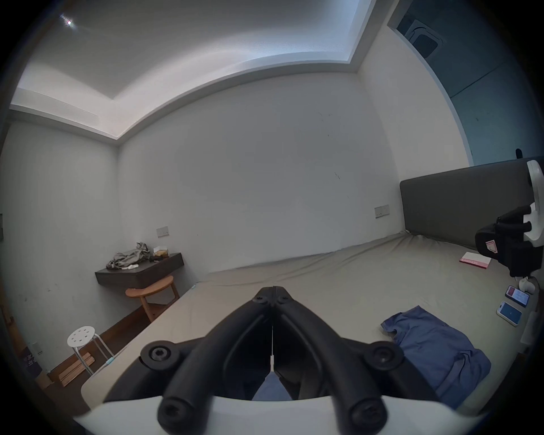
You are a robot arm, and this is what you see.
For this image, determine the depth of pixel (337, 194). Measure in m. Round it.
1.3

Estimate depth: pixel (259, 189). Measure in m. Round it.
1.4

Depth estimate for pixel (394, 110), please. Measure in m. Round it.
1.0

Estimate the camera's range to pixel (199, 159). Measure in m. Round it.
1.4

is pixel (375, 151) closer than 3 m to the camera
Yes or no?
yes

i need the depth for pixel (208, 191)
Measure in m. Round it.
1.4

